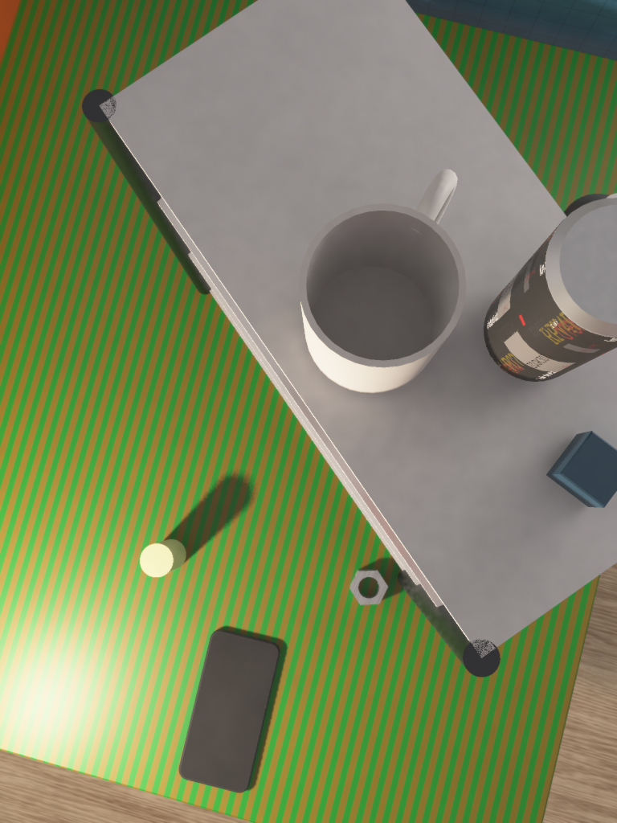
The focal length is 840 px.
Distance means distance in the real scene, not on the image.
Going straight from the spot at (114, 221) to the spot at (221, 684) covers 477 mm.
The camera sees the can at (560, 300) at a depth of 311 mm.
In camera coordinates, the phone at (229, 710) has a depth of 809 mm.
From the viewpoint of this photo, the cube at (587, 469) is 408 mm away.
Of the cylinder at (162, 558) and the spot at (556, 822), the shallower in depth is the cylinder at (162, 558).
